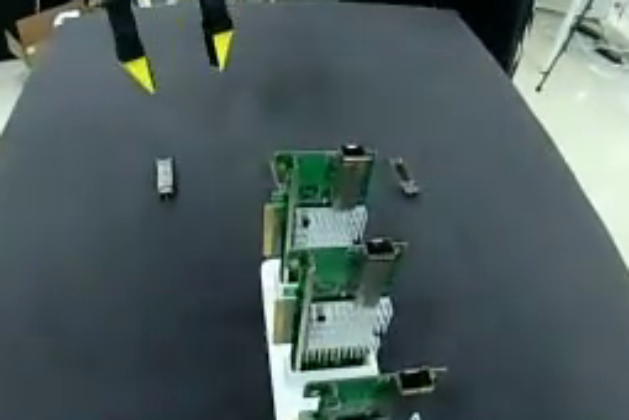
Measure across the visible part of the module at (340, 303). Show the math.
Actual span: about 6.5 cm
Edge pixels: (277, 303), (390, 303)
Apparent span = 390 - 277 = 113 px
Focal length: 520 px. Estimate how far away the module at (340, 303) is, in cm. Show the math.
Distance = focal length * actual span / apparent span = 520 * 6.5 / 113 = 29.9 cm
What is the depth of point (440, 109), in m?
0.600
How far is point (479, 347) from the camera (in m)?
0.405
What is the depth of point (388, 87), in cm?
62.1
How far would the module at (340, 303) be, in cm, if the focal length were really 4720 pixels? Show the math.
Distance = focal length * actual span / apparent span = 4720 * 6.5 / 113 = 271.5 cm
